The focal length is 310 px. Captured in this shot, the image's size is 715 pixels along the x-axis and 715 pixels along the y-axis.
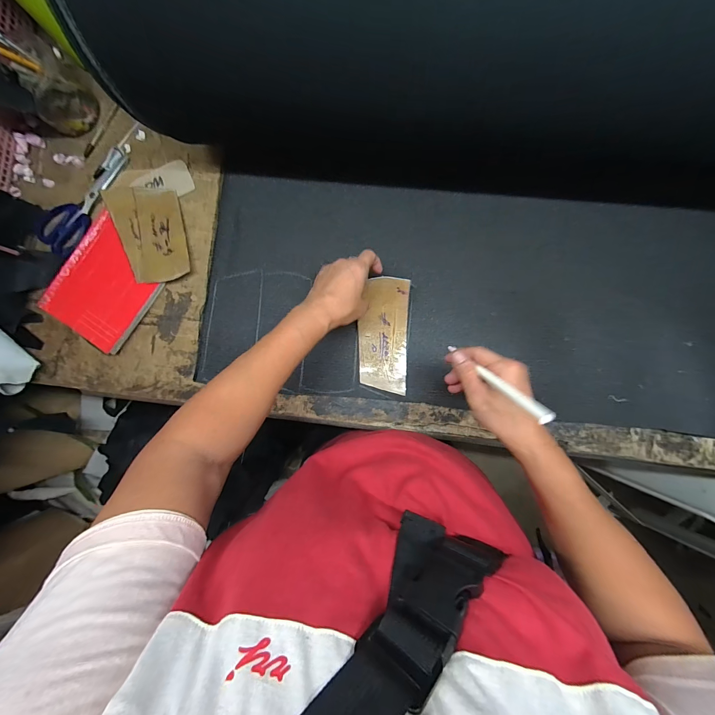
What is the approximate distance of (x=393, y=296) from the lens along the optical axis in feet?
1.443

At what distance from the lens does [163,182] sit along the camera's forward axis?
0.494 metres

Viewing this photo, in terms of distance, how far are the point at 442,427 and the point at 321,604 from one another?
331 millimetres

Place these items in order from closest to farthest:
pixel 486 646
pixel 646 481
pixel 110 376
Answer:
pixel 486 646 → pixel 110 376 → pixel 646 481

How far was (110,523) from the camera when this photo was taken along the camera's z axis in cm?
20.3

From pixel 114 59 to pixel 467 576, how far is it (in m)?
0.552

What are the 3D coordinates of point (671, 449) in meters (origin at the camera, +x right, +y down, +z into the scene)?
(0.431, 0.127, 0.426)

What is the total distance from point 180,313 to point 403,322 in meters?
0.347

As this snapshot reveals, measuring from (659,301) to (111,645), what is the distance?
64.8cm

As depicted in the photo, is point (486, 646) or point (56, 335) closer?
point (486, 646)

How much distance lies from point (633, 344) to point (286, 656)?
53.0cm

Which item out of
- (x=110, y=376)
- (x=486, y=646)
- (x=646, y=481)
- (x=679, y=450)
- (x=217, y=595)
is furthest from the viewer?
(x=646, y=481)

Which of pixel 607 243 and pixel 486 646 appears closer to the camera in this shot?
pixel 486 646

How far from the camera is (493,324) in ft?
1.470

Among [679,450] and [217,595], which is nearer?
[217,595]

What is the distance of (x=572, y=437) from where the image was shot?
0.441 meters

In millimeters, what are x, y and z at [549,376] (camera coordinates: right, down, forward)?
(272, 26, 439)

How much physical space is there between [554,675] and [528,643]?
15 mm

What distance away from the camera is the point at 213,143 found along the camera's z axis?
46.1cm

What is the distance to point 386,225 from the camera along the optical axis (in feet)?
1.534

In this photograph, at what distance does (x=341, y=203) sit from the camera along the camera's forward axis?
46.8cm

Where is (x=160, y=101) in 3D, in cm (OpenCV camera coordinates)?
(-23.6, -30.7, 37.3)

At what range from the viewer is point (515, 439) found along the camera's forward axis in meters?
0.296
